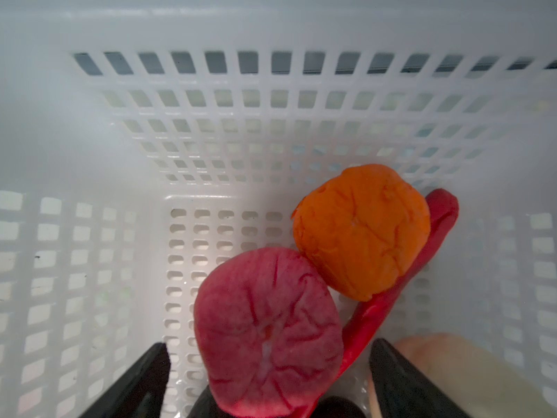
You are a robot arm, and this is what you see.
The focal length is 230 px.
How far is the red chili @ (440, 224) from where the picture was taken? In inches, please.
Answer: approximately 5.3 inches
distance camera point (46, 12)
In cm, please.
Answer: approximately 5.8 centimetres
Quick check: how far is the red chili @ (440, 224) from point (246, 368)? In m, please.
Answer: approximately 0.123 metres
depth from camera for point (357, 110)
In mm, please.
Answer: approximately 96 millimetres
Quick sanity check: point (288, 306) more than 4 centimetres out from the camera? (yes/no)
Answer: yes
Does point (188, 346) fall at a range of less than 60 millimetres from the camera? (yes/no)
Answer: no
